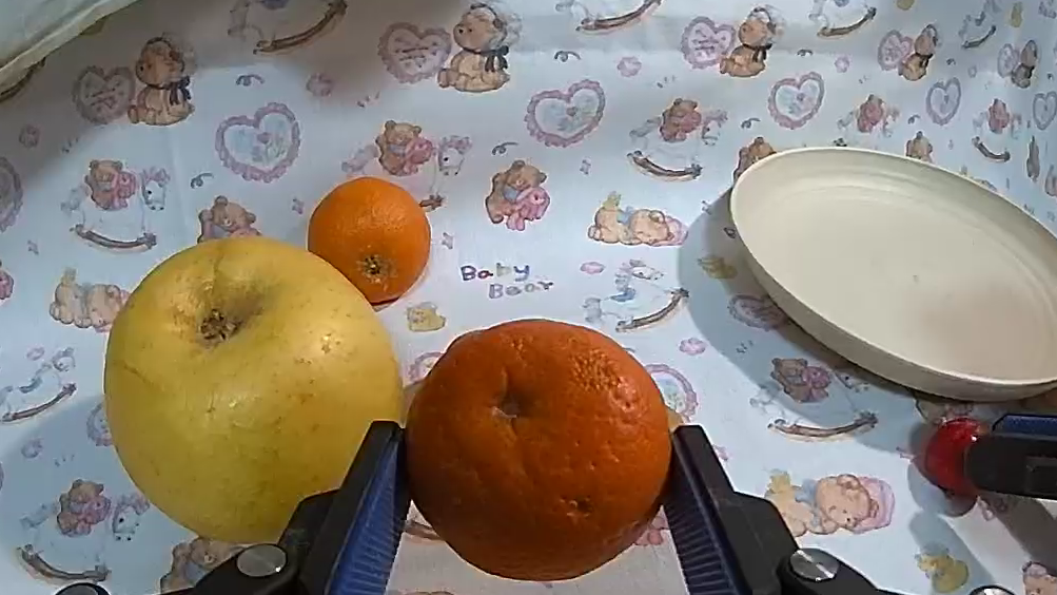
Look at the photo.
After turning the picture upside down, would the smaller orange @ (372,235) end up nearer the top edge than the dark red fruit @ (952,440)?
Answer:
no
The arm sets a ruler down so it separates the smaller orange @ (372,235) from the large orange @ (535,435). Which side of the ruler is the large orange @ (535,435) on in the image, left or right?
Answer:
right
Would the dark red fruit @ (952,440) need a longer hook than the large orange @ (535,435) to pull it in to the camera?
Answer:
yes
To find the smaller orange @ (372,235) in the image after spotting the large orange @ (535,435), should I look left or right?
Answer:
left
